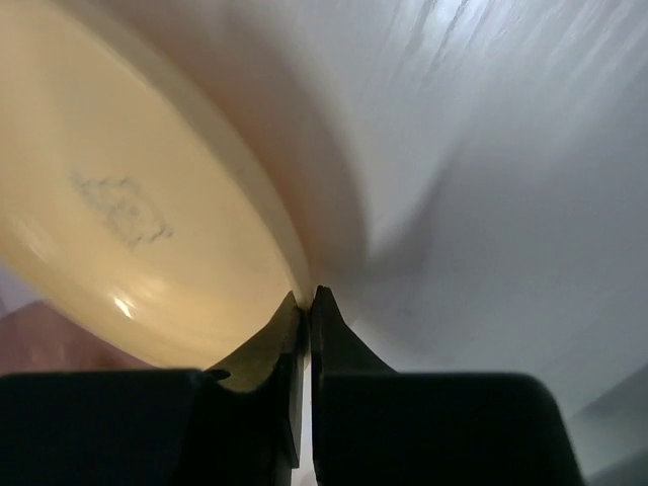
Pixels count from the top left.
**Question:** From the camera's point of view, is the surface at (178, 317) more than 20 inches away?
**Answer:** no

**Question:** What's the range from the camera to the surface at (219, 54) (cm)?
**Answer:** Somewhere near 12.3 centimetres.

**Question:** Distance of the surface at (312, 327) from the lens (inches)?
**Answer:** I'd estimate 4.1 inches.

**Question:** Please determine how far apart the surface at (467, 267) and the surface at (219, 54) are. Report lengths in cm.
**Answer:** roughly 10.0 centimetres

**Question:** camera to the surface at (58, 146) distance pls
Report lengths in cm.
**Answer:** The depth is 16.0 centimetres.

